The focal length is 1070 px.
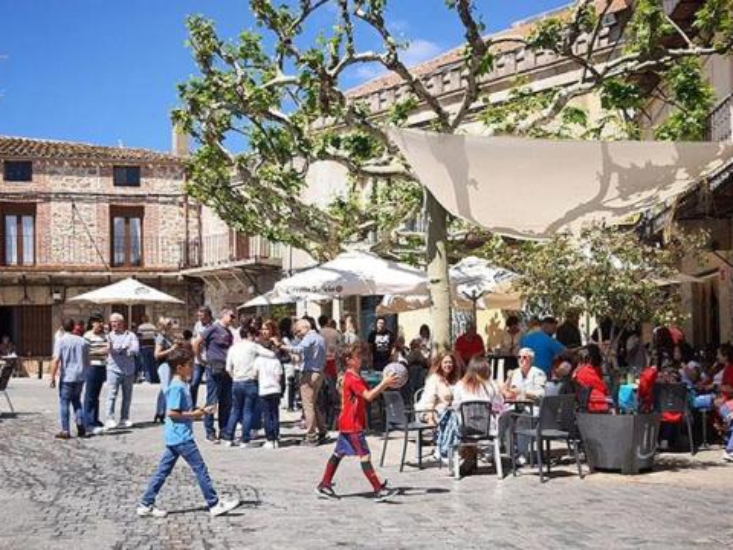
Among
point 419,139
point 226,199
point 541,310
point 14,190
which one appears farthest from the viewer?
point 14,190

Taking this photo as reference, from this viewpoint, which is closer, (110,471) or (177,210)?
(110,471)

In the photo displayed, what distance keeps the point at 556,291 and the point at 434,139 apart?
2.59 m

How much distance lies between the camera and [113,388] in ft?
50.2

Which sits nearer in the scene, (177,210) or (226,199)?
(226,199)

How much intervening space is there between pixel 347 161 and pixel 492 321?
13.8 meters

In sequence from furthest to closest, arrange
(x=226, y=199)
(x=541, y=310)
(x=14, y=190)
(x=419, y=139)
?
(x=14, y=190), (x=226, y=199), (x=541, y=310), (x=419, y=139)

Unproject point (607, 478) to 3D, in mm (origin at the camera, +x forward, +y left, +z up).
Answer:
(10435, -2325, -1971)

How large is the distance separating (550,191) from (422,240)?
10.3 meters

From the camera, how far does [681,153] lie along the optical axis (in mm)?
10747

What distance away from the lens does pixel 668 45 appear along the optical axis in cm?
1750

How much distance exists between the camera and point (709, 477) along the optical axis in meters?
10.5

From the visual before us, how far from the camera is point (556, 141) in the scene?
10.6 metres

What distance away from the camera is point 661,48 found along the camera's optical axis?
1261cm

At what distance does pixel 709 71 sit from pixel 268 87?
7471 mm

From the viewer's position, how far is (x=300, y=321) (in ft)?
45.9

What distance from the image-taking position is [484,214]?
35.5 ft

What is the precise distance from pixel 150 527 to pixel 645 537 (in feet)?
11.8

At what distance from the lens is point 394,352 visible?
629 inches

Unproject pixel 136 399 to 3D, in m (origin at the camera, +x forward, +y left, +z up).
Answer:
(21.79, 4.68, -2.53)

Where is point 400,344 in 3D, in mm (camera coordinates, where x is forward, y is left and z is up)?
(18092, -577, -1169)

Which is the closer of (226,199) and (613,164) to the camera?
(613,164)

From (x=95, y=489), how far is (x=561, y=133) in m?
9.72
